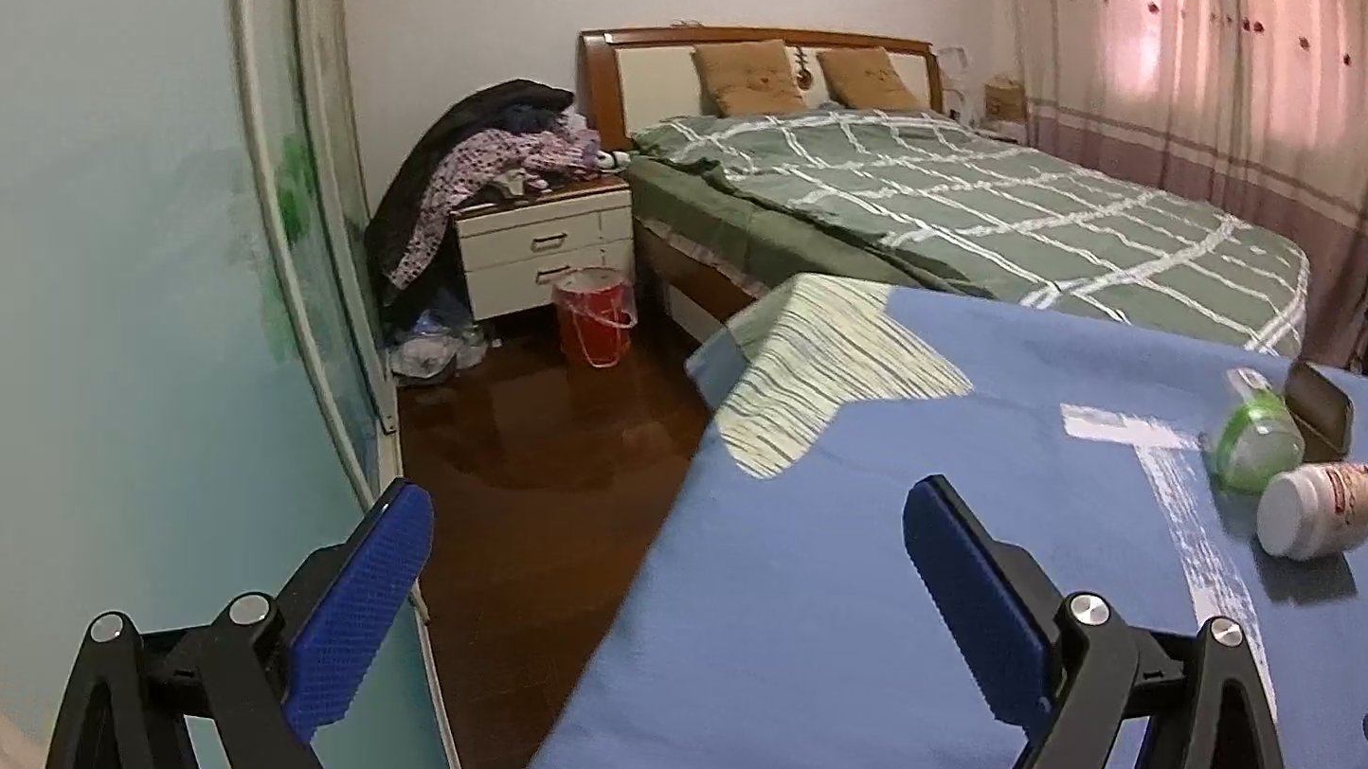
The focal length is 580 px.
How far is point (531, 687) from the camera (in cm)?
87.4
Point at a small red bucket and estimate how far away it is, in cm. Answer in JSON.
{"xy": [595, 298], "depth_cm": 174.9}
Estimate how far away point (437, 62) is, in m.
1.836
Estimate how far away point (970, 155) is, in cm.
197.0
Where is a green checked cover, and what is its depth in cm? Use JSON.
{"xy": [974, 213], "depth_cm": 126.3}
